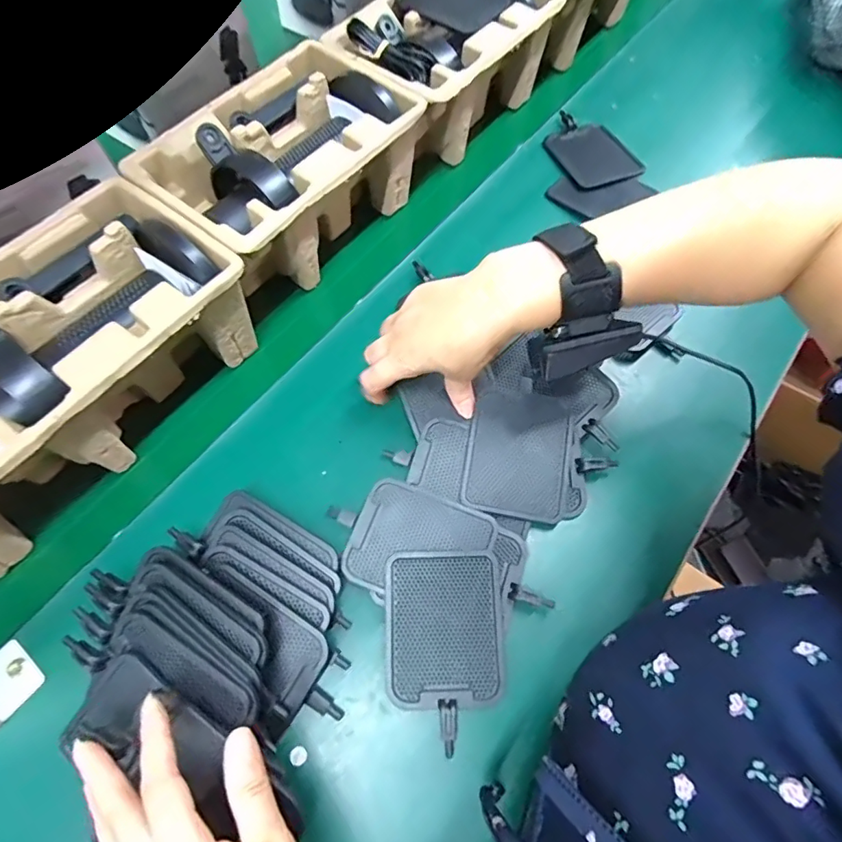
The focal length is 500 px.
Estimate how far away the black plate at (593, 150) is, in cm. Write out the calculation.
Edge pixels: (560, 110), (630, 178)
Physical size ≈ 11.1 cm
Size in the image = √((630 − 560)² + (178 − 110)²) = 98 px
Distance = focal length × physical size / size in the image = 500 × 11.1 / 98 = 56.6 cm
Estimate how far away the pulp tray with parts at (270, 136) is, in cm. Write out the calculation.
Edge pixels: (215, 238), (389, 79)
Physical size ≈ 22.3 cm
Size in the image = √((389 − 215)² + (238 − 79)²) = 236 px
Distance = focal length × physical size / size in the image = 500 × 22.3 / 236 = 47.2 cm
